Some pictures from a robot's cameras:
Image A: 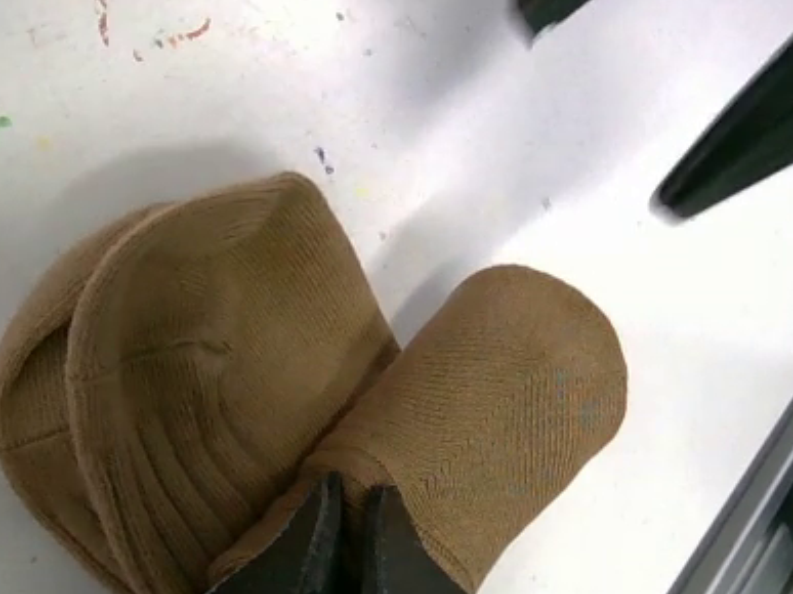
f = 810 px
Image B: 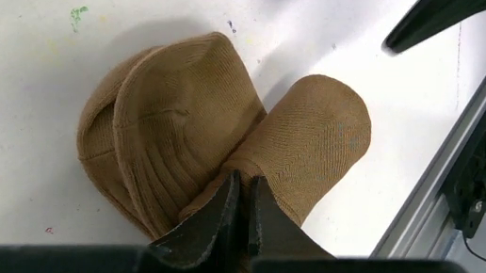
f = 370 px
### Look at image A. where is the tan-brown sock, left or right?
left

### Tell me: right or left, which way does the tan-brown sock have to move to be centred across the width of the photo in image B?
right

